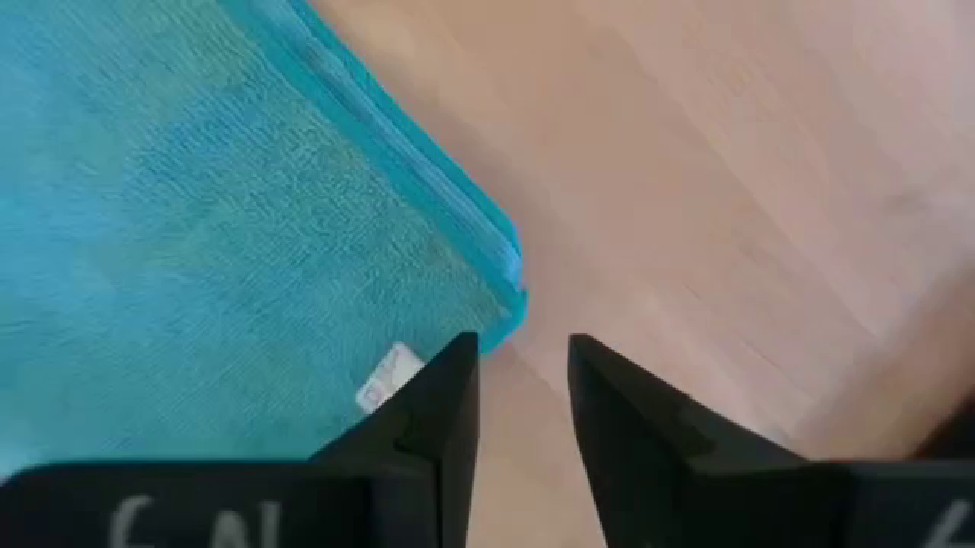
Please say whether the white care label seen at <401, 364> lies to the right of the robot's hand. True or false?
false
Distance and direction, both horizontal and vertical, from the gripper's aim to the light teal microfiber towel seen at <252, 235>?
left by 82 mm, up by 14 mm
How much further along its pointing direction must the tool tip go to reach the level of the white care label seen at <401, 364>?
43 mm
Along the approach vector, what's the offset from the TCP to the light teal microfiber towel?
50 mm
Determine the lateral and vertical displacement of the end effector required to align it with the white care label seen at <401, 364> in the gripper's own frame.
left by 38 mm, down by 27 mm
